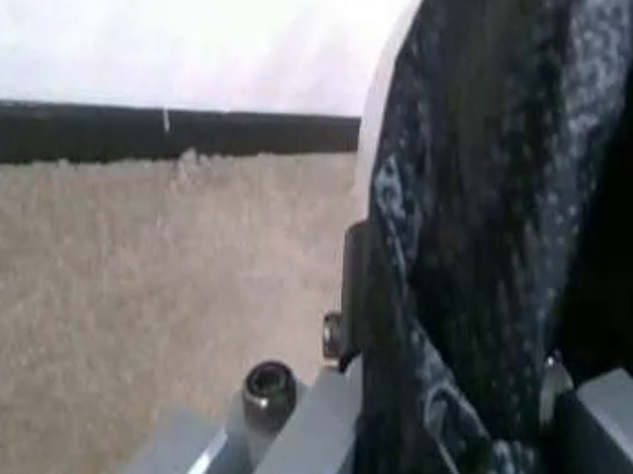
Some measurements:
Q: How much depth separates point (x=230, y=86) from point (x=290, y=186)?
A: 0.152 meters
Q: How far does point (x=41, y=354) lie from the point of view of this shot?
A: 0.471 meters
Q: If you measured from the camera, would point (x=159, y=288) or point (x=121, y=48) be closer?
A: Point (x=121, y=48)
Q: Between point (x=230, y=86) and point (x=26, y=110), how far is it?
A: 0.183 meters
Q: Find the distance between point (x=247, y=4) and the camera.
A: 0.521 meters
